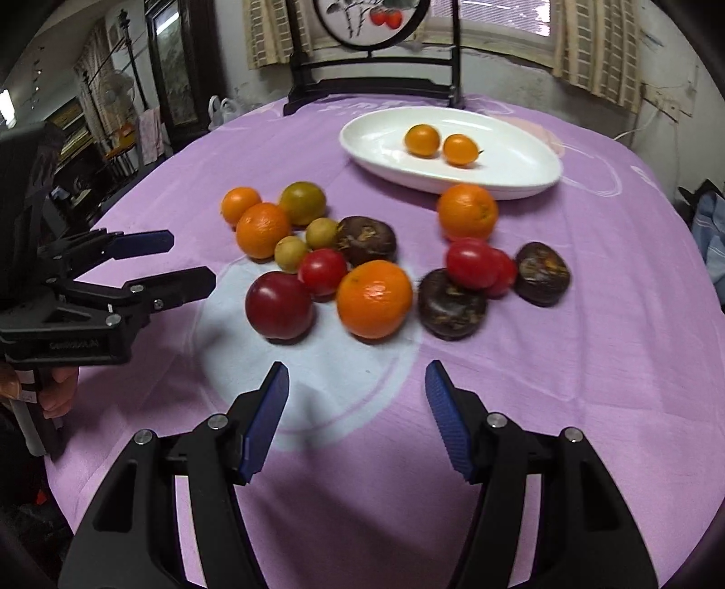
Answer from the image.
Given the dark red plum at pixel x=279, y=306 and the surface at x=298, y=222, return the one farther from the camera.

the surface at x=298, y=222

The white oval plate at pixel x=521, y=167 from the dark red plum at pixel x=279, y=306, distance?

30.2 cm

closer to camera: the surface at x=300, y=476 or the white oval plate at pixel x=521, y=167?

the surface at x=300, y=476

From the camera's point of view, which is nearer: the surface at x=195, y=158 or the surface at x=407, y=166?

the surface at x=407, y=166

Need to know the nearer one: the surface at x=222, y=95 or the surface at x=342, y=124.

the surface at x=342, y=124

What depth does the camera see the surface at x=326, y=517 at?

9.7 cm

Estimate the true distance between the surface at x=195, y=158 and the surface at x=300, y=476.

48.2 cm

